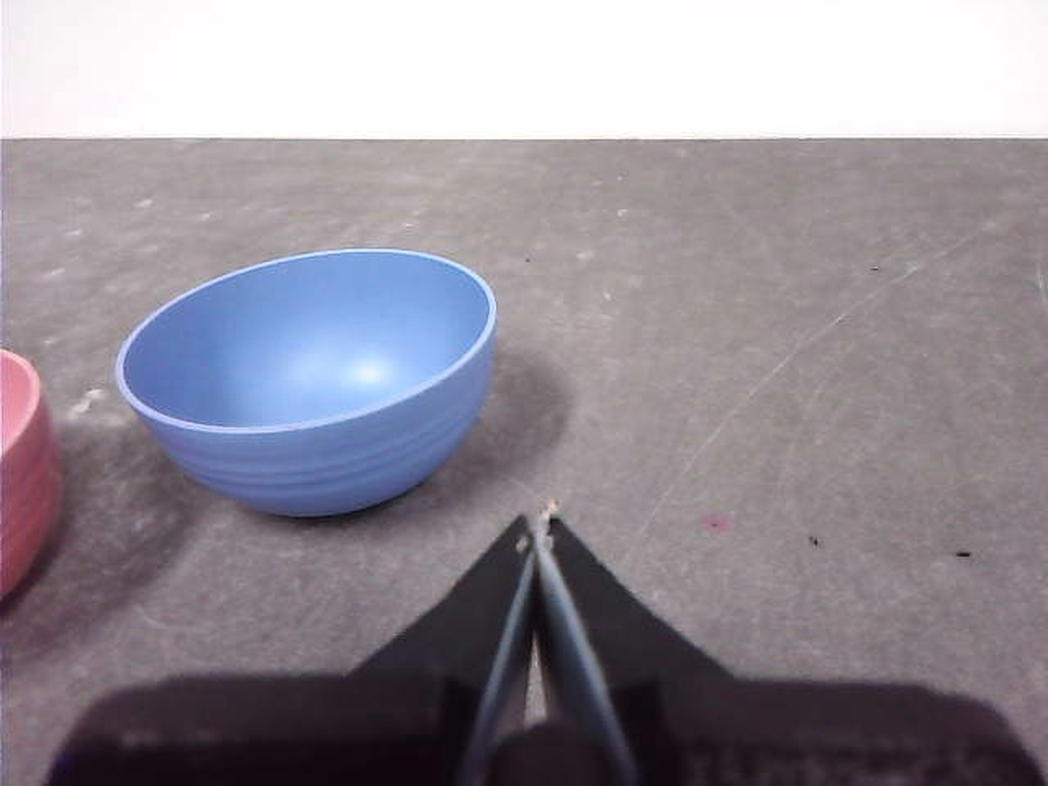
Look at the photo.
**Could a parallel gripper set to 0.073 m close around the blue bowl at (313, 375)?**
No

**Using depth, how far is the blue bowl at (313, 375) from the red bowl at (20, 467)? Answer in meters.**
0.138 m

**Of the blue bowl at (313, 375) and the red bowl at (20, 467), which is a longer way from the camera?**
The blue bowl

